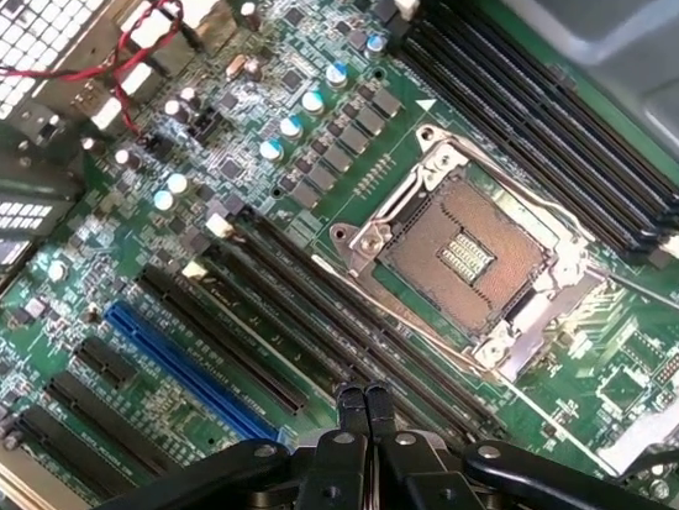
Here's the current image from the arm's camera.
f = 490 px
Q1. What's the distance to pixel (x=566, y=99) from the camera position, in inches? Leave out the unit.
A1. 8.1

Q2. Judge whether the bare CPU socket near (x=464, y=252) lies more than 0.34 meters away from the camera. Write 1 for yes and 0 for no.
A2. 0

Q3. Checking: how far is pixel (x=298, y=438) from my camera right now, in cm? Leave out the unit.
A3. 21.2

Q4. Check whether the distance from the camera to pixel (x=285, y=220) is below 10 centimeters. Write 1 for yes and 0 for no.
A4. 0

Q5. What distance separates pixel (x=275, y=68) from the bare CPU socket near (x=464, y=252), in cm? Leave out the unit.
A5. 11.2

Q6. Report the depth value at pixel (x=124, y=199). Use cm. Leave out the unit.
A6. 20.7

